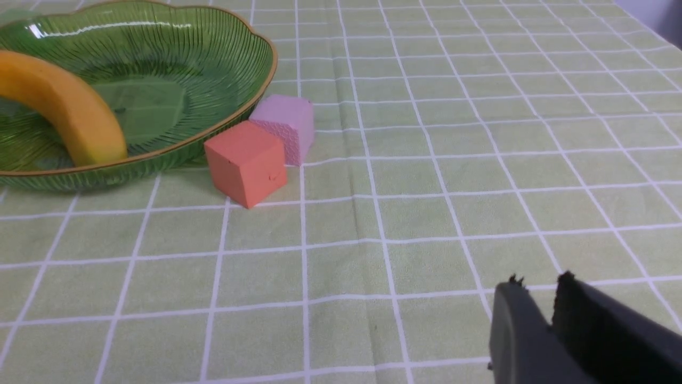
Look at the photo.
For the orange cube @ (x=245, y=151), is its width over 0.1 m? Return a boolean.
false
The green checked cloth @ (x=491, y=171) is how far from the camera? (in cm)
36.9 cm
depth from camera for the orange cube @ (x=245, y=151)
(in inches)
12.4 in
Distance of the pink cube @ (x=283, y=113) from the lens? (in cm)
34.8 cm
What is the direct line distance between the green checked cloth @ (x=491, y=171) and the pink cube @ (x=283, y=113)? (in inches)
6.4 in
